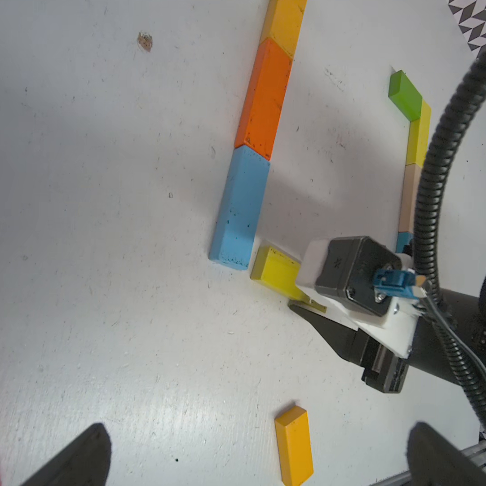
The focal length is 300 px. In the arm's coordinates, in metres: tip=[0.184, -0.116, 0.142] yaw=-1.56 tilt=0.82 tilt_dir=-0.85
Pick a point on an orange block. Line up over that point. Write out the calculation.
Orange block: at (271, 70)
Spot straight below the gripper: (117, 347)
Error right in the picture: about 0.114 m
Error up in the picture: about 0.201 m
Picture right, in the arm's axes = (cos(yaw), sin(yaw)) = (cos(-1.56), sin(-1.56)) = (0.011, -1.000)
Picture up, in the arm's axes = (-sin(yaw), cos(yaw)) = (1.000, 0.011)
Move = error right * picture right + error up * picture up = 0.114 * (0.011, -1.000) + 0.201 * (1.000, 0.011) = (0.202, -0.112) m
New position = tip + move = (0.184, -0.116) + (0.202, -0.112) = (0.386, -0.228) m
Length of the move = sqrt(0.202^2 + (-0.112)^2) = 0.231 m
Lined up to begin with (within 0.02 m)? 0.231 >= 0.02, so no
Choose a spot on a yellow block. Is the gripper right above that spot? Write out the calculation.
Yellow block: at (293, 424)
Spot straight below the gripper: (117, 347)
Error right in the picture: about 0.151 m
Error up in the picture: about -0.087 m
Picture right, in the arm's axes = (cos(yaw), sin(yaw)) = (cos(-1.56), sin(-1.56)) = (0.011, -1.000)
Picture up, in the arm's axes = (-sin(yaw), cos(yaw)) = (1.000, 0.011)
Move = error right * picture right + error up * picture up = 0.151 * (0.011, -1.000) + (-0.087) * (1.000, 0.011) = (-0.085, -0.152) m
New position = tip + move = (0.184, -0.116) + (-0.085, -0.152) = (0.099, -0.268) m
Length of the move = sqrt((-0.085)^2 + (-0.152)^2) = 0.174 m
Lined up (within 0.02 m)? 0.174 >= 0.02, so no
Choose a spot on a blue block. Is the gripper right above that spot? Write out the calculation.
Blue block: at (248, 171)
Spot straight below the gripper: (117, 347)
Error right in the picture: about 0.091 m
Error up in the picture: about 0.118 m
Picture right, in the arm's axes = (cos(yaw), sin(yaw)) = (cos(-1.56), sin(-1.56)) = (0.011, -1.000)
Picture up, in the arm's axes = (-sin(yaw), cos(yaw)) = (1.000, 0.011)
Move = error right * picture right + error up * picture up = 0.091 * (0.011, -1.000) + 0.118 * (1.000, 0.011) = (0.119, -0.090) m
New position = tip + move = (0.184, -0.116) + (0.119, -0.090) = (0.303, -0.206) m
Length of the move = sqrt(0.119^2 + (-0.090)^2) = 0.149 m
Lined up (within 0.02 m)? 0.149 >= 0.02, so no
